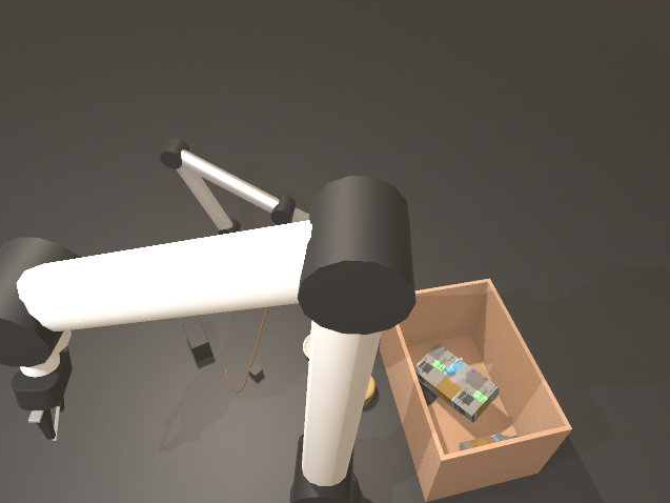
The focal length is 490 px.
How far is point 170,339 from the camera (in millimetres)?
1295

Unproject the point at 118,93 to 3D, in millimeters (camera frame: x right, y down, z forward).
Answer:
(-940, -692, 2200)

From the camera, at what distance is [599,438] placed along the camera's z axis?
108.1cm

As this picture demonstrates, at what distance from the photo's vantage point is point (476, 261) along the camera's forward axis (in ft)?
4.841

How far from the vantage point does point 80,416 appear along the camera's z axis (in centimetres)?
115.4

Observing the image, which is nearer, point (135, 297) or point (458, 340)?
point (135, 297)

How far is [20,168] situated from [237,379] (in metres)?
1.222

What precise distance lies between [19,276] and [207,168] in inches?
26.70

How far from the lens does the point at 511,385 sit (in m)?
1.082

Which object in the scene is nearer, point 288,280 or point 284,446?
point 288,280

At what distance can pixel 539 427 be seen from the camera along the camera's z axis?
0.983 meters

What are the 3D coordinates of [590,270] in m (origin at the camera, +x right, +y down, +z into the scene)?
(0.789, 0.060, 1.442)

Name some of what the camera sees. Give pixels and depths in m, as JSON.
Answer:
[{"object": "box", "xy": [458, 384], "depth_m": 1.098}]

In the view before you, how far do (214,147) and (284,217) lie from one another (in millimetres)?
844

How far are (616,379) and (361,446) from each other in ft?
2.209

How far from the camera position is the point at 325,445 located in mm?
717

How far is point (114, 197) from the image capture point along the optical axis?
1.700 m
